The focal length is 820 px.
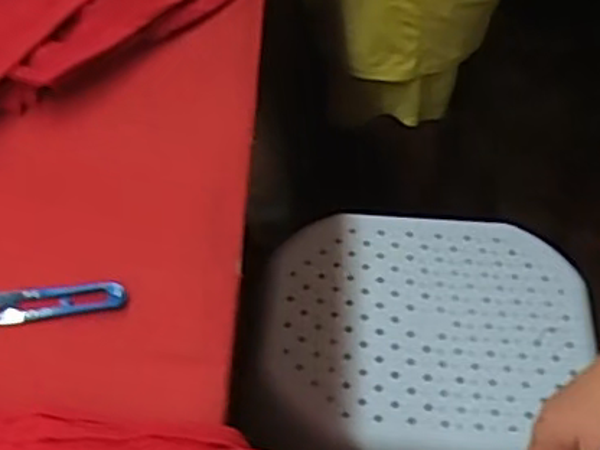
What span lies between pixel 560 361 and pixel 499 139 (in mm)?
1030

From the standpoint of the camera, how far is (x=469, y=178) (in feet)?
5.831

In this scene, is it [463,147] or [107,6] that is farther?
[463,147]

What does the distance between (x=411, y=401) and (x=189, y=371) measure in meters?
0.290

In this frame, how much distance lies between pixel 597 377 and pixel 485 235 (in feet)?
1.396

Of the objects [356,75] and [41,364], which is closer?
[41,364]

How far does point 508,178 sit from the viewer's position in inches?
69.81

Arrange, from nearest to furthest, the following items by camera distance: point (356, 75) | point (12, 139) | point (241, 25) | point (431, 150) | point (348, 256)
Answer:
point (12, 139)
point (241, 25)
point (348, 256)
point (356, 75)
point (431, 150)

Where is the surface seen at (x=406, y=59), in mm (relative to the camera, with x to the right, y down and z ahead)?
(126, -197, 986)

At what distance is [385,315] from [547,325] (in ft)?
0.513

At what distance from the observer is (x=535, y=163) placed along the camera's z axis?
5.814 ft

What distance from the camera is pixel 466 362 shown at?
0.787 m

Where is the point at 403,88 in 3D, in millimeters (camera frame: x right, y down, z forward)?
(126, -167, 1015)

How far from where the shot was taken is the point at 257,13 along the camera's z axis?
2.563ft

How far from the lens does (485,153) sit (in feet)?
5.785

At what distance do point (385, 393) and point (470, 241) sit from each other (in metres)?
0.199

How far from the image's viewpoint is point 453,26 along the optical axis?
977 mm

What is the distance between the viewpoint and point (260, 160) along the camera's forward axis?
1077 millimetres

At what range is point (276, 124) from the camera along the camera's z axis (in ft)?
3.427

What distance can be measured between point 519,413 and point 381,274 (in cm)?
18.9

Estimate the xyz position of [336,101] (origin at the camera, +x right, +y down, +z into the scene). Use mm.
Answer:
(46, -153, 1025)

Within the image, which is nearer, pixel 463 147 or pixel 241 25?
pixel 241 25

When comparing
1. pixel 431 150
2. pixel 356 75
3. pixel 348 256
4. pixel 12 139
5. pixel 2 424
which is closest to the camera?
pixel 2 424
